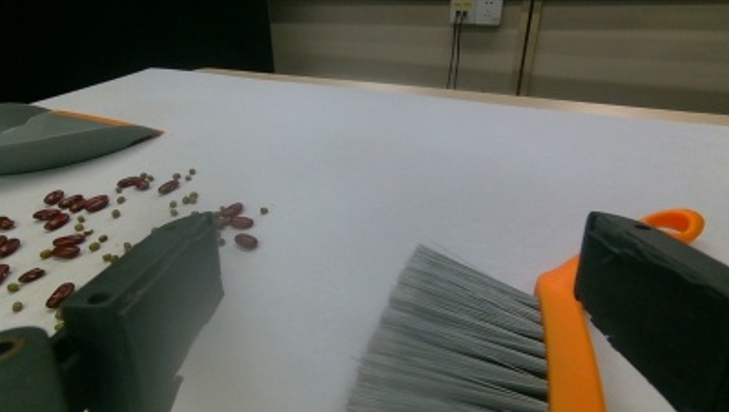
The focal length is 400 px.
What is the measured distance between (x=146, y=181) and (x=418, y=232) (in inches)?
8.32

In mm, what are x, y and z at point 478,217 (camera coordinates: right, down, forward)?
(69, 7, 241)

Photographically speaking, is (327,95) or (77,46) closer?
(327,95)

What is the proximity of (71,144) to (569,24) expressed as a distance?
55.40 inches

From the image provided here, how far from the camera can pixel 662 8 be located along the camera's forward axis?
1142 mm

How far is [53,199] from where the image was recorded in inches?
11.01

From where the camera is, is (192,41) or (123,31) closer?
(123,31)

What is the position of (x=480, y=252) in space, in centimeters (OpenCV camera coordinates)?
(6.2, 2.5, 21.3)

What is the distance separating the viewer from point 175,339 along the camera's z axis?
0.230 feet

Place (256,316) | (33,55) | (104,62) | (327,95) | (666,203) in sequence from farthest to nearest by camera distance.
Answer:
(104,62) → (33,55) → (327,95) → (666,203) → (256,316)

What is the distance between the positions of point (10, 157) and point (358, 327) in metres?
0.319

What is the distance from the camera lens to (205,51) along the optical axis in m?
1.373

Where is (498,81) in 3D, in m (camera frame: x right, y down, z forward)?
(0.485, -0.452, 1.429)

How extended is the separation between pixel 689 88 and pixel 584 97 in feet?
0.924

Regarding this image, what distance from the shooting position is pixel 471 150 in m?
0.321

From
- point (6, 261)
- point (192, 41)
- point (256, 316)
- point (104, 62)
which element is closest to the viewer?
point (256, 316)

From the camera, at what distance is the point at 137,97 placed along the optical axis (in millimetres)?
506

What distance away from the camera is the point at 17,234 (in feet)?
0.812

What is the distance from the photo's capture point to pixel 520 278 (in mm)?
195

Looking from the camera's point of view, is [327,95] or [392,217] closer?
[392,217]

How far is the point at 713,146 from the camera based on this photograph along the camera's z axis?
12.04 inches

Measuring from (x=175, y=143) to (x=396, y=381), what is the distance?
0.313 meters

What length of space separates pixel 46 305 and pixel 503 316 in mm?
217
